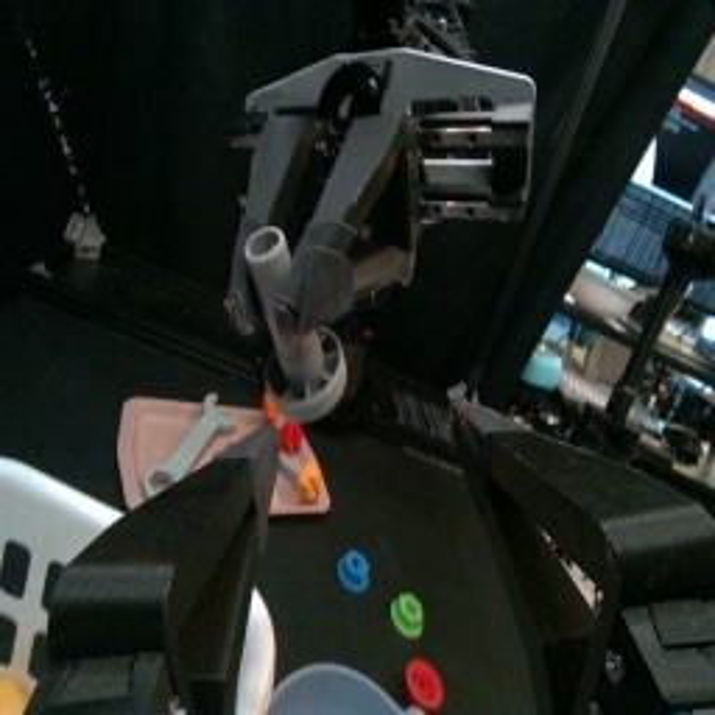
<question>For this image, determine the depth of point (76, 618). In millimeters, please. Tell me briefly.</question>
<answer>From the lens, point (76, 618) is about 68 millimeters away.</answer>
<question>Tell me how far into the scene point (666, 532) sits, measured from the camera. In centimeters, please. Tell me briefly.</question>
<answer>The depth of point (666, 532) is 7.3 centimeters.</answer>
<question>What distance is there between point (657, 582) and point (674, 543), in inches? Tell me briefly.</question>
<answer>Going straight from point (657, 582) to point (674, 543) covers 0.2 inches.</answer>
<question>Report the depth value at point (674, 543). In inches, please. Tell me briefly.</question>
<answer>The z-distance from the camera to point (674, 543) is 2.8 inches.</answer>
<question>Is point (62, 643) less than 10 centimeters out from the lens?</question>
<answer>Yes</answer>
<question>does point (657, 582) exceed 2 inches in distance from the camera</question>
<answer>Yes</answer>
